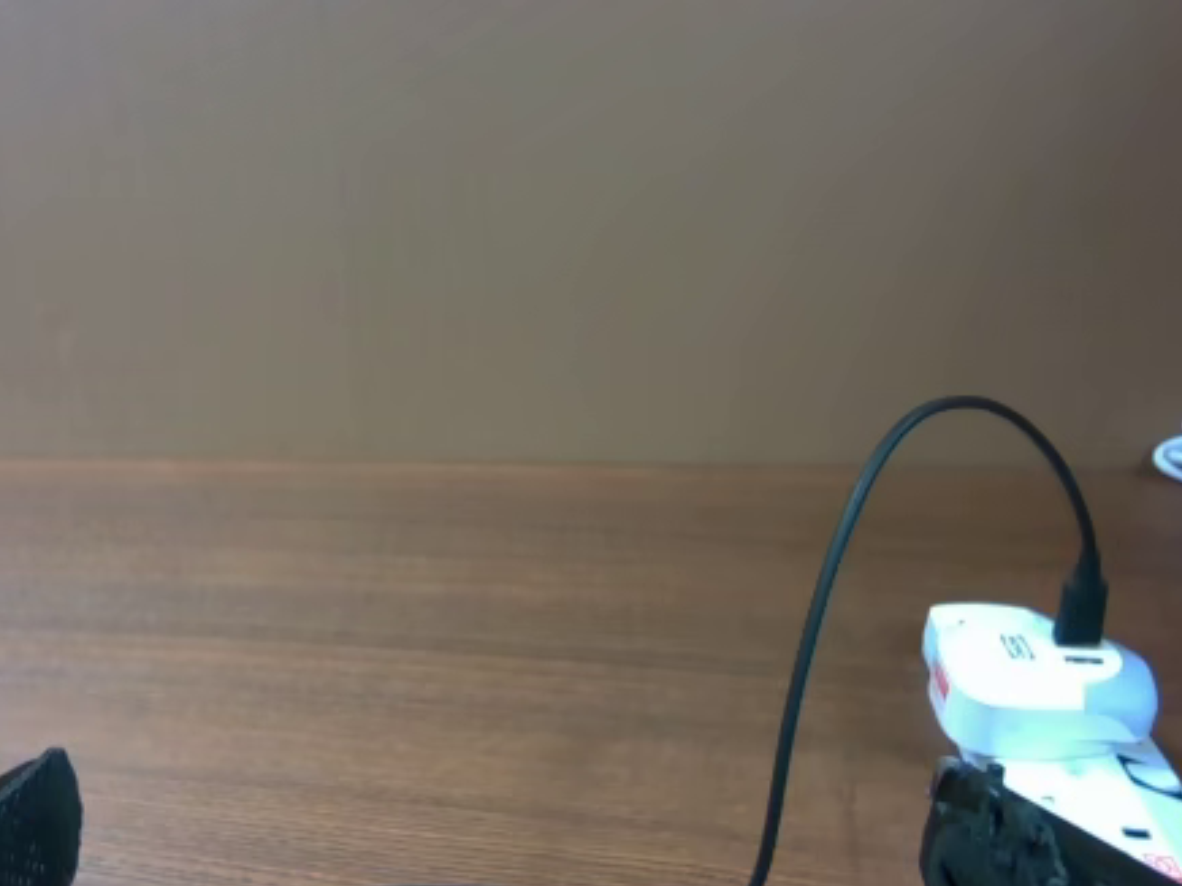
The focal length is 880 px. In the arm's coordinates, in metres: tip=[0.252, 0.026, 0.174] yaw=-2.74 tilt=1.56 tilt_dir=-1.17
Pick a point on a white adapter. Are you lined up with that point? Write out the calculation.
White adapter: pixel (1034, 700)
Going straight down, the gripper lands: below the picture
Gap right in the picture ≈ 0.176 m
Gap up in the picture ≈ 0.174 m
Picture right, in the arm's axes = (cos(yaw), sin(yaw)) = (cos(-2.74), sin(-2.74)) = (-0.920, -0.391)
Picture up, in the arm's axes = (-sin(yaw), cos(yaw)) = (0.391, -0.920)
Move = gap right × picture right + gap up × picture up = 0.176 × (-0.920, -0.391) + 0.174 × (0.391, -0.920) = (-0.094, -0.229) m
Goal = tip + move = (0.252, 0.026) + (-0.094, -0.229) = (0.158, -0.203) m
Distance to move = √((-0.094)² + (-0.229)²) = 0.248 m
Lined up (within 0.02 m)? 0.248 ≥ 0.02, so no
